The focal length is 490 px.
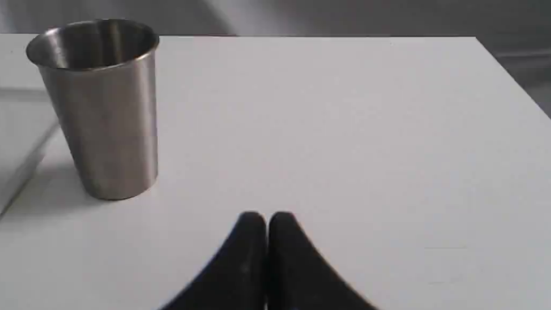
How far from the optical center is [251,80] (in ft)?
1.90

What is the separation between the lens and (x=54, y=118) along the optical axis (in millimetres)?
493

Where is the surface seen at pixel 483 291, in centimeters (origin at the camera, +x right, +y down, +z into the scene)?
(14.2, 9.2, 34.1)

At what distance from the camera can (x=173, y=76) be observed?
1.908 feet

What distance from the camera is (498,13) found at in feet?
4.51

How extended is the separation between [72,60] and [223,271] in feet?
1.12

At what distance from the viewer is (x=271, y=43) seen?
670mm

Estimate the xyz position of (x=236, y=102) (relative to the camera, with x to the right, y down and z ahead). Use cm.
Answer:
(-4.3, -5.8, 53.6)

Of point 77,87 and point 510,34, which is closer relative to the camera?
point 77,87

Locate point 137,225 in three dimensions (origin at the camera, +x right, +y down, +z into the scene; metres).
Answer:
(-0.107, 0.055, 0.379)

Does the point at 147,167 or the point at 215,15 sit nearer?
the point at 147,167

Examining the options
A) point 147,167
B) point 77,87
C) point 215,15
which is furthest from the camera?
point 215,15

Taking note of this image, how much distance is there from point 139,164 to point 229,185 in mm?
78

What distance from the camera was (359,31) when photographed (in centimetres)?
138.7

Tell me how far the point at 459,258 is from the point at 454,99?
0.25m

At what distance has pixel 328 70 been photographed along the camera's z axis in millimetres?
608

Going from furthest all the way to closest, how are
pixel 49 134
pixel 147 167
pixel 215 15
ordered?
pixel 215 15 → pixel 49 134 → pixel 147 167

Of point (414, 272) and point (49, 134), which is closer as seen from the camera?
point (414, 272)

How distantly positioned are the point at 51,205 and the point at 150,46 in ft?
0.51

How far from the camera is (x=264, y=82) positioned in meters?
0.58

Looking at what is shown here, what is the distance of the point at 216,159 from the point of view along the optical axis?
0.45 metres

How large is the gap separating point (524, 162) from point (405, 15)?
0.99m

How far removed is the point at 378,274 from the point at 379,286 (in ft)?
0.04
